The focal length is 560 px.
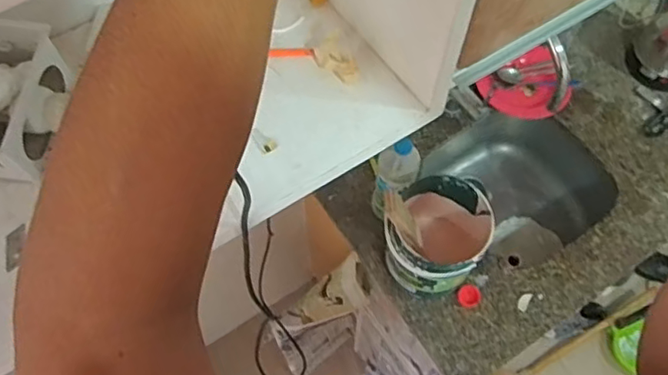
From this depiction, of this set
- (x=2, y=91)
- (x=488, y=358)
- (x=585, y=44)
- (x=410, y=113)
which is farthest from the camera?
(x=585, y=44)

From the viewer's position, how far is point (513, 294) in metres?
1.165

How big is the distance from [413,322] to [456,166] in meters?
0.551

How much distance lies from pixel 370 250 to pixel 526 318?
33.4cm

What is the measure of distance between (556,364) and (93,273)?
2124 mm

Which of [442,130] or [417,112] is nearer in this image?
[417,112]

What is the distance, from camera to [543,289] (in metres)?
1.170

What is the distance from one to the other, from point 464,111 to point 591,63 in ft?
1.208

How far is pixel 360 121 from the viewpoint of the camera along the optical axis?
1.940ft

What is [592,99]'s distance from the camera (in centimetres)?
137.0

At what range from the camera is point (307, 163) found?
0.573 meters

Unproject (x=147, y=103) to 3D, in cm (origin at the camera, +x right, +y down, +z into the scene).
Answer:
(-6.7, -3.1, 20.2)

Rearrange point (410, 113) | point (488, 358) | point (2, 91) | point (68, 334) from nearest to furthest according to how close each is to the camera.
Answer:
point (68, 334), point (2, 91), point (410, 113), point (488, 358)

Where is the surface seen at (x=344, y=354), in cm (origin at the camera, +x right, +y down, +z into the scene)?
(3.8, 59.8, 203.1)

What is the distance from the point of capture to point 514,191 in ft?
4.960

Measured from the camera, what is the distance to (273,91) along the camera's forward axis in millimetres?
611

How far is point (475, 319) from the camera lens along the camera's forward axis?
3.695ft

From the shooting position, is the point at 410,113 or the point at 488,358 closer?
the point at 410,113

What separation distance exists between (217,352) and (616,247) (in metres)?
1.195

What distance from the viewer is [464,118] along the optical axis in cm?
131.9

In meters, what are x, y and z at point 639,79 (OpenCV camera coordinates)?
(0.742, -0.263, 1.390)

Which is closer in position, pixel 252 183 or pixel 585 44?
pixel 252 183

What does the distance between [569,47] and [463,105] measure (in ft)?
1.119
